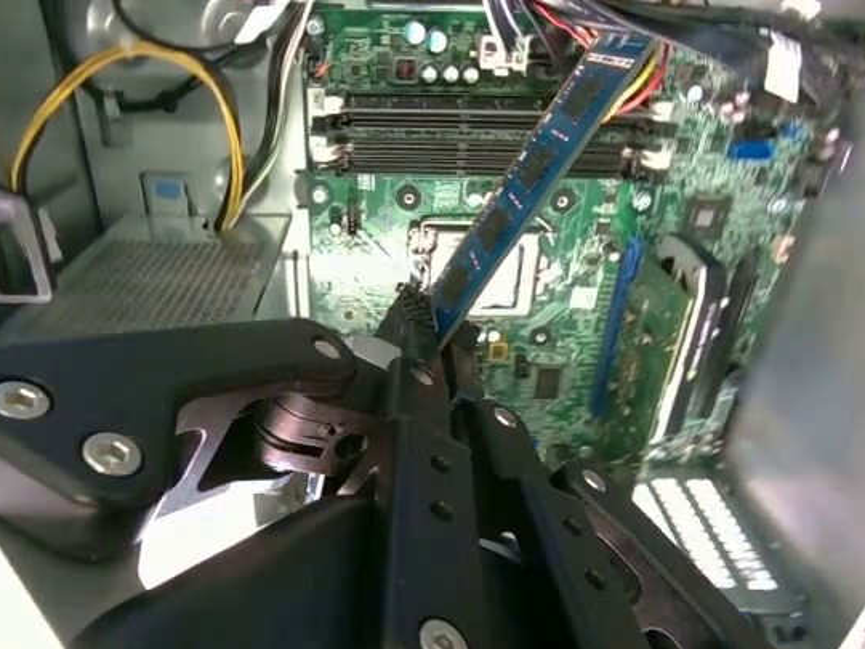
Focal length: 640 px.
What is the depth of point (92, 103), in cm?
29.6
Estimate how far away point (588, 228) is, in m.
0.32
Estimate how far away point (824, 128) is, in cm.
28.1
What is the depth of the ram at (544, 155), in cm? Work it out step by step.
Real size ≈ 7.9 cm
Endpoints: (433, 312), (630, 35)
Size in pixels = √((630 - 433)² + (312 - 35)²) = 340 px
Depth = focal length · real size / size in pixels = 640 · 7.9 / 340 = 14.9 cm
